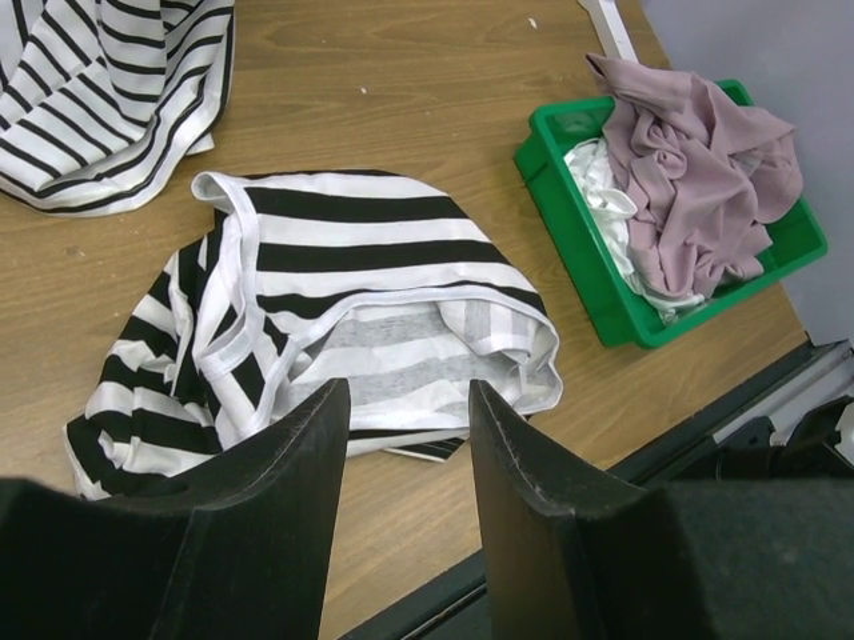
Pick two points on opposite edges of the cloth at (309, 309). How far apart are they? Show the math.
Actual size ≈ 28.9 cm
Opposite edges: (116, 342), (521, 275)
Apparent size = sqrt((521 - 116)^2 + (342 - 275)^2) = 411 px
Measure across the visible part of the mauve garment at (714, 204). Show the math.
Actual size ≈ 22.1 cm
Opposite edges: (686, 72), (730, 280)
Apparent size = sqrt((730 - 686)^2 + (280 - 72)^2) = 213 px
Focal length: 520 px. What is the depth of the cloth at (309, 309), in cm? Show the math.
Distance from the camera = focal length * actual size / apparent size = 520 * 28.9 / 411 = 36.6 cm
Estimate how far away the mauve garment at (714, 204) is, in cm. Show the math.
Distance from the camera = focal length * actual size / apparent size = 520 * 22.1 / 213 = 54.0 cm
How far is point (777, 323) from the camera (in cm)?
65.5
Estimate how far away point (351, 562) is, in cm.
36.5
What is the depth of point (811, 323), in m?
0.712
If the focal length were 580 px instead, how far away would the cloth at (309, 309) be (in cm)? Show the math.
Distance from the camera = focal length * actual size / apparent size = 580 * 28.9 / 411 = 40.8 cm
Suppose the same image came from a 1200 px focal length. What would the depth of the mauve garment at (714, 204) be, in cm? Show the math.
Distance from the camera = focal length * actual size / apparent size = 1200 * 22.1 / 213 = 124.5 cm
